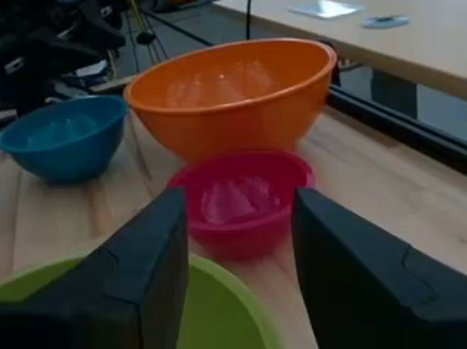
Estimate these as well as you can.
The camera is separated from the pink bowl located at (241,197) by 0.409 meters.
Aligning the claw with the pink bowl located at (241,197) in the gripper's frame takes 0.030 meters right and 0.147 meters down.
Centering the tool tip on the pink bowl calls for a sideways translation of 0.030 meters right.
